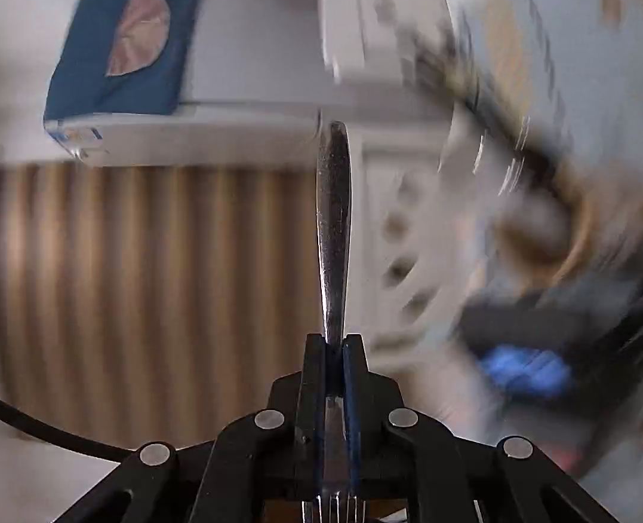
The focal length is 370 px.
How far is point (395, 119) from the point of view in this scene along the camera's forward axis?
1.065 m

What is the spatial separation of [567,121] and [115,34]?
3.467ft

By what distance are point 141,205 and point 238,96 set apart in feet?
2.466

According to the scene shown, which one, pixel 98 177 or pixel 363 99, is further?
pixel 98 177

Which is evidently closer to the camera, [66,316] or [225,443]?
[225,443]

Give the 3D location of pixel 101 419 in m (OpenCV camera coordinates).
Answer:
(-1.005, 0.728, 1.358)

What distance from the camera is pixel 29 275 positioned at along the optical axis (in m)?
1.242

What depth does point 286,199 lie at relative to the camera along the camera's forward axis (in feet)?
5.230

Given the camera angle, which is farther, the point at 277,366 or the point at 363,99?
the point at 277,366

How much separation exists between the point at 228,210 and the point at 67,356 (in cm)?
99.2

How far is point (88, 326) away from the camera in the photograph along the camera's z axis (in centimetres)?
133.8

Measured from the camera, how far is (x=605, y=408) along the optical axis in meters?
0.162

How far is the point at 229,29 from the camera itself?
2.904 ft

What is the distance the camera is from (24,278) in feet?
4.045

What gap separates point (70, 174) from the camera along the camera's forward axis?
1288 millimetres

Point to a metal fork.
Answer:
(333, 211)

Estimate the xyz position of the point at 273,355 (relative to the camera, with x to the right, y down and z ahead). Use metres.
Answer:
(-0.212, 0.416, 1.591)

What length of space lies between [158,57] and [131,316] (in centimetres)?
104.1
